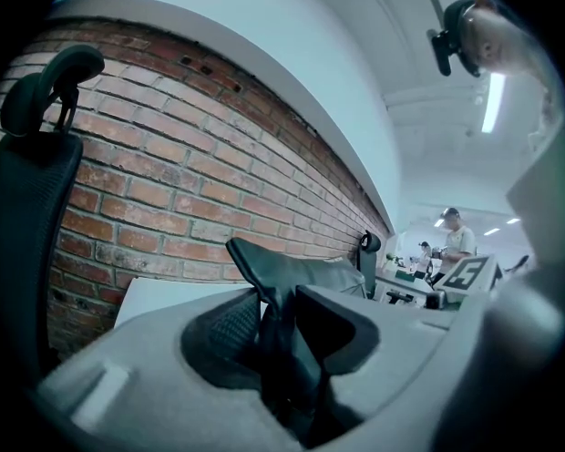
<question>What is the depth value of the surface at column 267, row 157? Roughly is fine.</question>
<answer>44 cm, roughly.</answer>
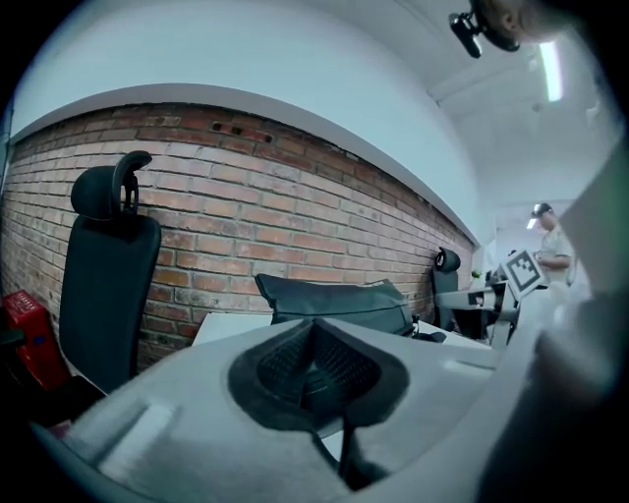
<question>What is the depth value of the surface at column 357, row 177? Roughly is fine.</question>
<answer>62 cm, roughly.</answer>
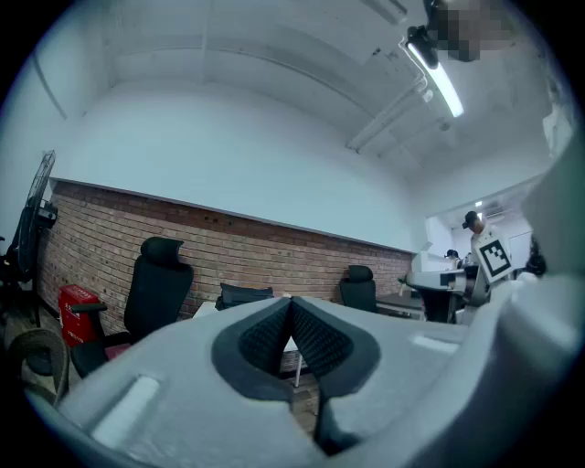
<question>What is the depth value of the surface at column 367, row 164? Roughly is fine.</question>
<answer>183 cm, roughly.</answer>
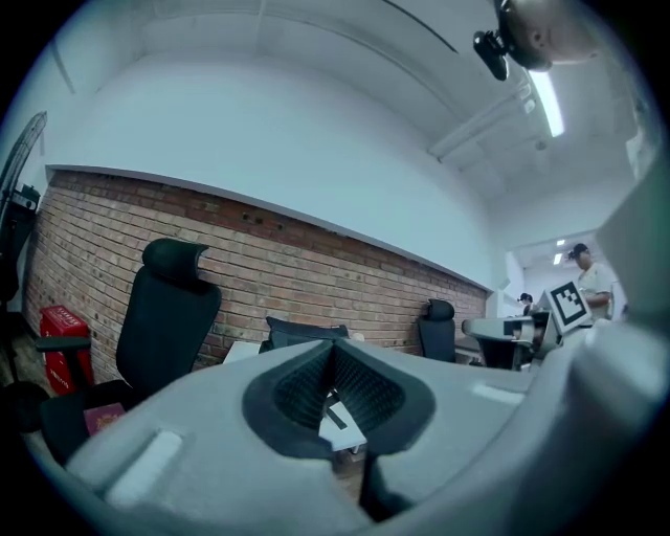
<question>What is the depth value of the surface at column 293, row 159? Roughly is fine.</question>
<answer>75 cm, roughly.</answer>
